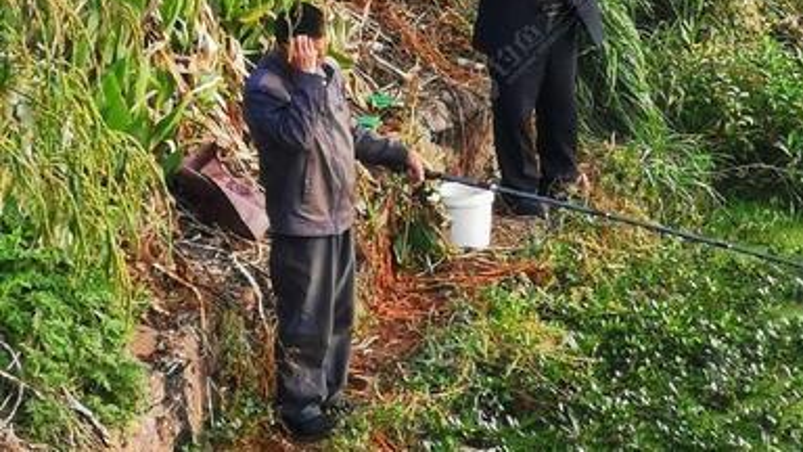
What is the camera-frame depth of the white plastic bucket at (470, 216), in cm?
1890.6
